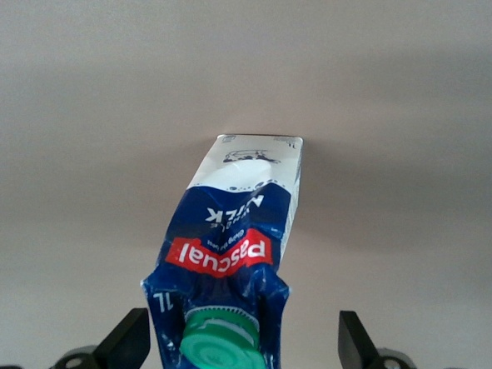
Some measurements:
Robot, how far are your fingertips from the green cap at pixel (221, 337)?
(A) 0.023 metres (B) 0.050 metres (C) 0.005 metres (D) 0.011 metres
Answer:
B
